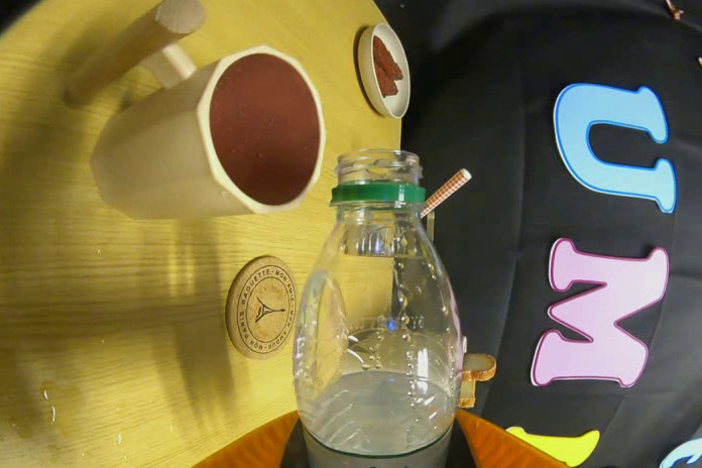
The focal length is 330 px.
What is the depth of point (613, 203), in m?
0.556
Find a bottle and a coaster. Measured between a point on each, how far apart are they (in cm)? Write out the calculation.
Bottle: at (377, 345), depth ≈ 9.6 cm
Coaster: at (261, 307), depth ≈ 25.6 cm
Gap across the image ≈ 9.7 cm
Depth gap = 25.6 - 9.6 = 16.0 cm
Distance = √(gap across the image² + depth gap²) = √(9.7² + 16.0²) = 18.7 cm
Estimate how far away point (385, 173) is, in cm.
10.0
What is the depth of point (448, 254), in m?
0.681
